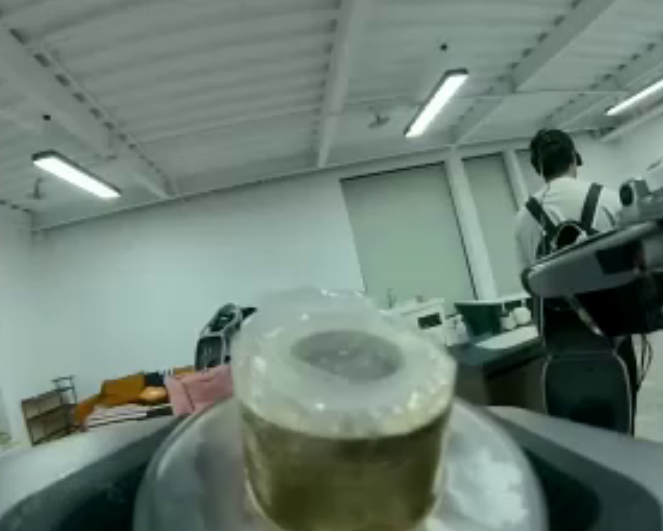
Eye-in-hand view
- est. distance the point at <150, 404> to the container at pixel <347, 464> (centimeters): 447
- estimated depth of the point at <231, 253> (centimeters): 443
- the point at <390, 126> depth value (centimeters): 412
- d(the point at <63, 376>, the point at <491, 133>) (centimeters): 680
- the point at <481, 193> z distance from camera (centimeters): 506
- estimated depth of the container at pixel <347, 464> (centimeters): 7
